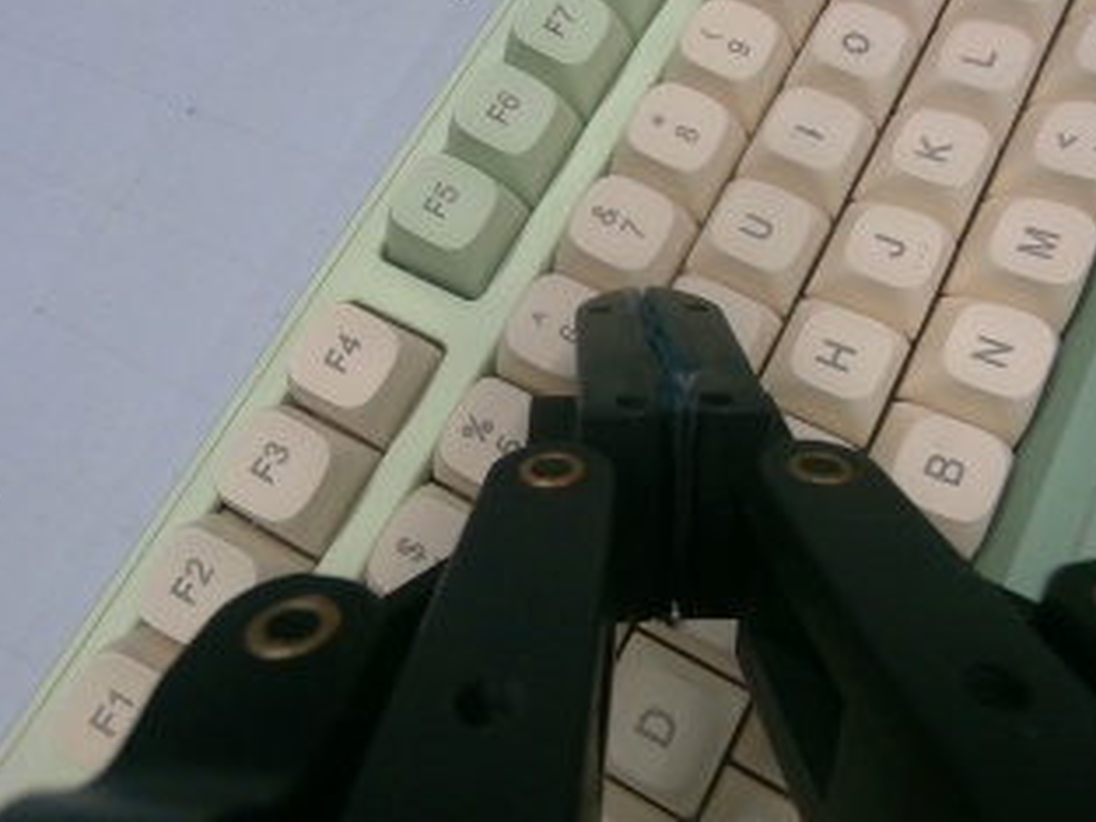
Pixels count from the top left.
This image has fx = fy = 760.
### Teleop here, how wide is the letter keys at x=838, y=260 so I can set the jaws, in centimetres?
1.6 cm

